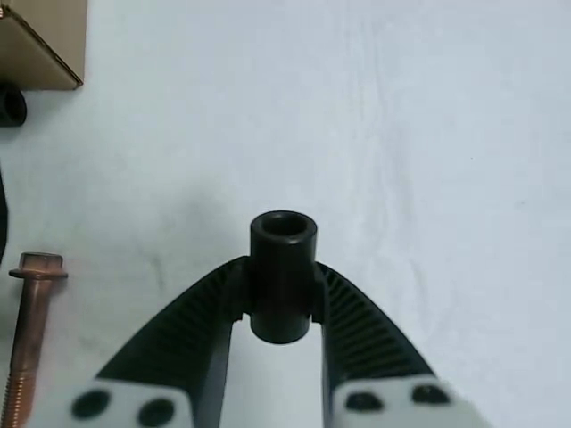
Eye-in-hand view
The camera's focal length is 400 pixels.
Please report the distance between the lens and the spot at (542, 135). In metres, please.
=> That's 0.184 metres.
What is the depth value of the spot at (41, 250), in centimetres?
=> 17.1 centimetres, roughly.
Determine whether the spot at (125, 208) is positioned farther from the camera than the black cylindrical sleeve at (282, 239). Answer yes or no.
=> Yes
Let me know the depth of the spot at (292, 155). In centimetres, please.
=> It's about 18.0 centimetres away.
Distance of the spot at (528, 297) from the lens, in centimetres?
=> I'd estimate 17.2 centimetres.
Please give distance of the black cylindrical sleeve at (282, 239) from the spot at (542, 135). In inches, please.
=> The distance is about 5.6 inches.
